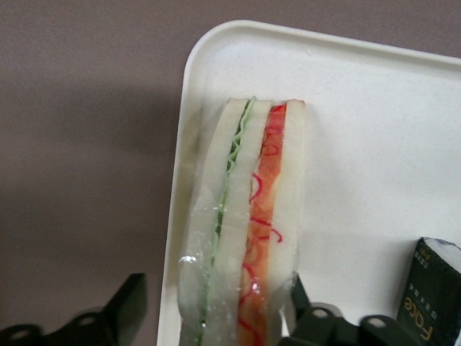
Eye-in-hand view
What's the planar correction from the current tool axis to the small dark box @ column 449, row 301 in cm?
11.5 cm right and 1.1 cm down.
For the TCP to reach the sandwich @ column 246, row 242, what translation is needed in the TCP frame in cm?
0.8 cm right, 3.4 cm up and 3.4 cm back.
